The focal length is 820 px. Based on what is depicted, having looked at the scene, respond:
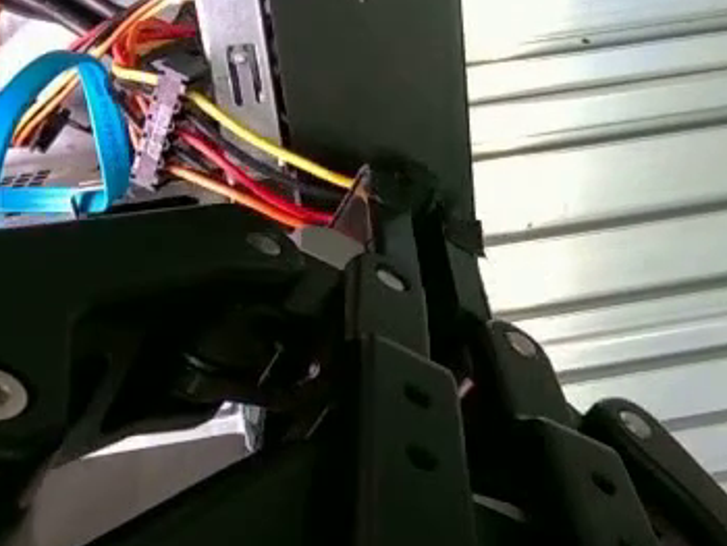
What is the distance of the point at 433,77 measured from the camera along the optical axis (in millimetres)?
161

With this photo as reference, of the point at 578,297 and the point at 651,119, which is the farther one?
the point at 578,297

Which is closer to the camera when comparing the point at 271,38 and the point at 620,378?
the point at 271,38

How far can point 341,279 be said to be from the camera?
122 mm

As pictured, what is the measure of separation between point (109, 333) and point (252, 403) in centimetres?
2.6

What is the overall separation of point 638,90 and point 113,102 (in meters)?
0.232

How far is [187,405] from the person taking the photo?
0.108m

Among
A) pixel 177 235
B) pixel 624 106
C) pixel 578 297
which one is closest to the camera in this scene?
pixel 177 235

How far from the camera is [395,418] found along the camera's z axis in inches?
3.44

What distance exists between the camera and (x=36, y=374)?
0.074 m

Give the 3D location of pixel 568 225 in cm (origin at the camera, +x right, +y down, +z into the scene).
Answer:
(9.2, -2.1, 37.4)

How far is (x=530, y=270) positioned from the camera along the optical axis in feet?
1.249

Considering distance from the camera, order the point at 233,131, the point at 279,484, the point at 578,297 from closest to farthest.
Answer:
the point at 279,484, the point at 233,131, the point at 578,297

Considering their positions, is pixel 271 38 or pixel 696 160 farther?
pixel 696 160

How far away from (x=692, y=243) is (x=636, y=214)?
0.110ft

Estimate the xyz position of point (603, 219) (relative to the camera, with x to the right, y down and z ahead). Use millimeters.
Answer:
(108, -24, 375)

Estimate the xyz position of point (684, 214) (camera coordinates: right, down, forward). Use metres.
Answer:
(0.146, -0.026, 0.379)

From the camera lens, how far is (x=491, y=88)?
1.127 ft

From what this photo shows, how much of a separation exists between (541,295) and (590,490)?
0.299 metres

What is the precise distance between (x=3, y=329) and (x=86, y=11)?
19.7cm

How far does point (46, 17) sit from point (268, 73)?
0.422 ft

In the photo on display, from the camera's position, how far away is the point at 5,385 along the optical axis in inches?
2.80

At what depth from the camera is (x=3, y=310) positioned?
3.09 inches
